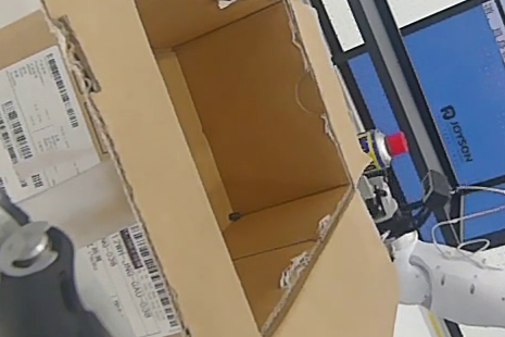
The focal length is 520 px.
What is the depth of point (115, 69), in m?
0.198
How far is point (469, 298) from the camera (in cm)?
85.4
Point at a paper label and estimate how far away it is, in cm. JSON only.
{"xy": [122, 260], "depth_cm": 28.4}
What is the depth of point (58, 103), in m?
0.309
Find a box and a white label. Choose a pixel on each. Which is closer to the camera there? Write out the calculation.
Box: at (209, 89), depth: about 61.9 cm
White label: at (20, 121), depth: about 31.7 cm
Compare the depths: 31.7 < 61.9
Closer to the camera: white label
